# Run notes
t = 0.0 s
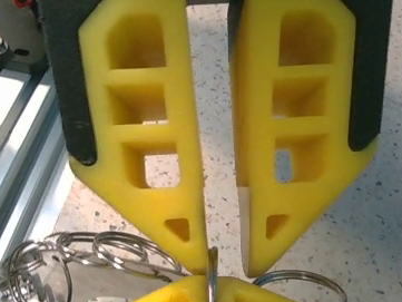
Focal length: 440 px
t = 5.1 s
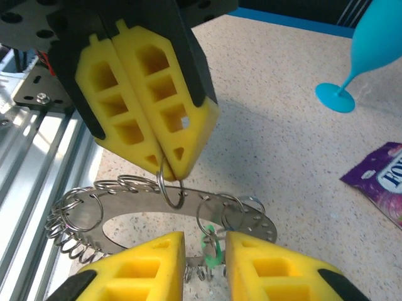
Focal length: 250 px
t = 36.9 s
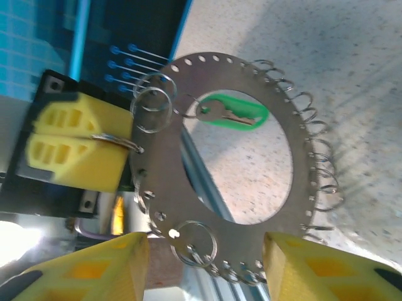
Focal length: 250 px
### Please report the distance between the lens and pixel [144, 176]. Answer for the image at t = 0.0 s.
9.3 centimetres.

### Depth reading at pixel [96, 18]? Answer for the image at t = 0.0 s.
Maybe 7.8 centimetres.

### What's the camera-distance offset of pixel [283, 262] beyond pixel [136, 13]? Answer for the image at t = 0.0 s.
Roughly 17.0 centimetres farther from the camera.

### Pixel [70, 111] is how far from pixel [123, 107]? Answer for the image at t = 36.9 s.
~6.6 centimetres

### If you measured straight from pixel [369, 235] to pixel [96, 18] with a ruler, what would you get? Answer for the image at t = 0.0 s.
About 23.3 centimetres apart.

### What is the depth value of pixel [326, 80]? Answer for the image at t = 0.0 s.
8.3 centimetres or so.

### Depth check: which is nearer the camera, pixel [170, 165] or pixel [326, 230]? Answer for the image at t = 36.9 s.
The closer one is pixel [170, 165].

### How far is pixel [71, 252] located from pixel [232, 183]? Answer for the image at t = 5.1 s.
Approximately 18.0 centimetres.

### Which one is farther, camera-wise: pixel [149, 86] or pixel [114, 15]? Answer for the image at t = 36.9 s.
Pixel [114, 15] lies farther out.

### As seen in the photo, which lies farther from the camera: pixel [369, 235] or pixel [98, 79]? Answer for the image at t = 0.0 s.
That would be pixel [369, 235].

